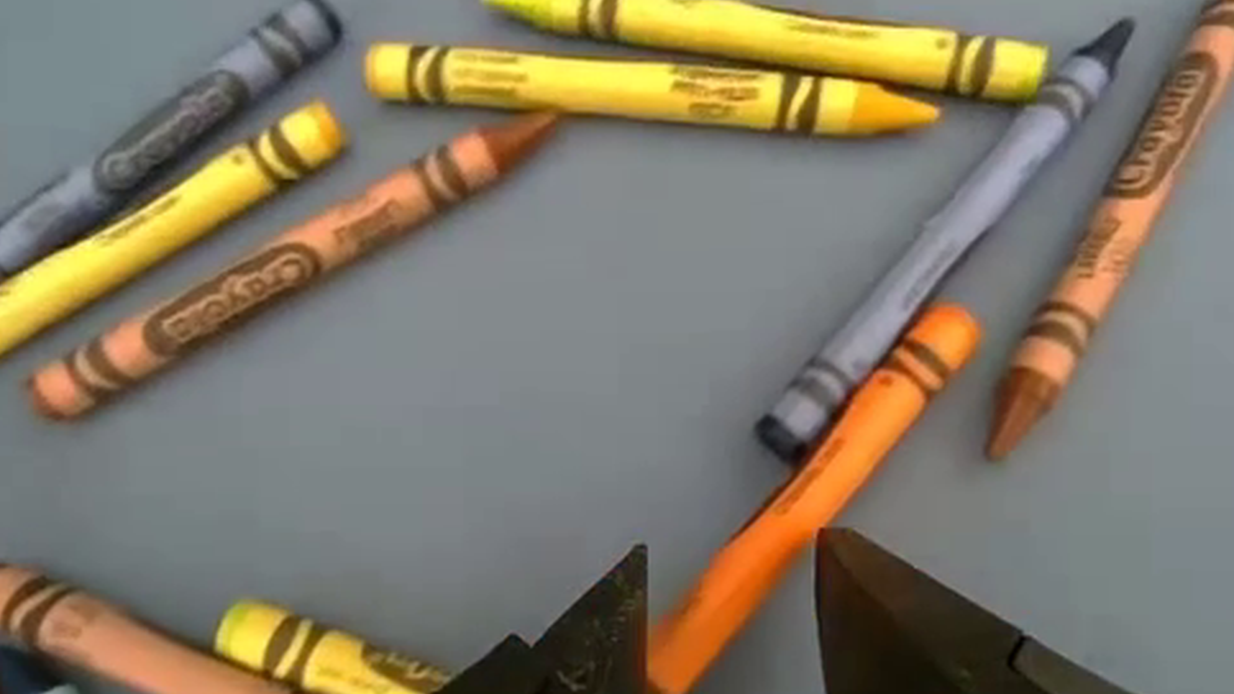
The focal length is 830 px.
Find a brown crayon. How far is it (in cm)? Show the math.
Pixel: (464, 167)
Endpoints: (35, 406), (556, 117)
Span in pixels = √((556 − 35)² + (406 − 117)²) = 596 px
Actual span ≈ 9.2 cm
Distance = focal length × actual span / span in pixels = 830 × 9.2 / 596 = 12.8 cm
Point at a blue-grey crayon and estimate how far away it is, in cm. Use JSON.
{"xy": [295, 34], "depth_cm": 13.7}
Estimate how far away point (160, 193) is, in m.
0.137
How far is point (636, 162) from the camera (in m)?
0.134
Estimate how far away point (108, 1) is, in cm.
14.7
